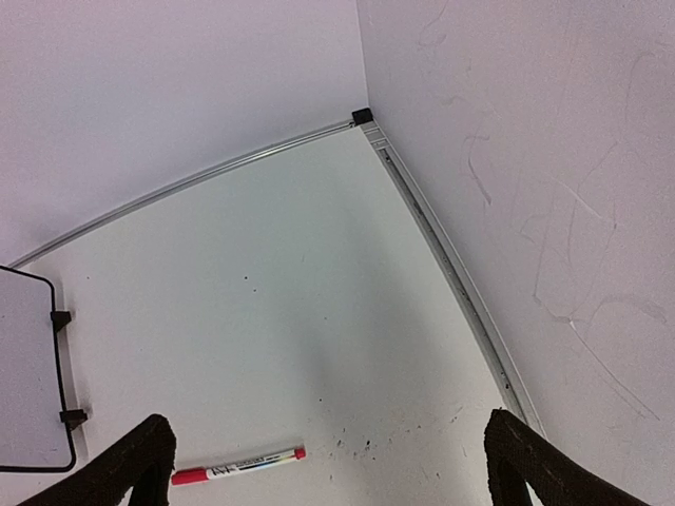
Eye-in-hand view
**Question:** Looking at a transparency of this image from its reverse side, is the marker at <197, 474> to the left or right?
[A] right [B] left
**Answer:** [A] right

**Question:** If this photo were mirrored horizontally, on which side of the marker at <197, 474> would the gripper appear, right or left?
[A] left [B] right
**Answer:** [A] left

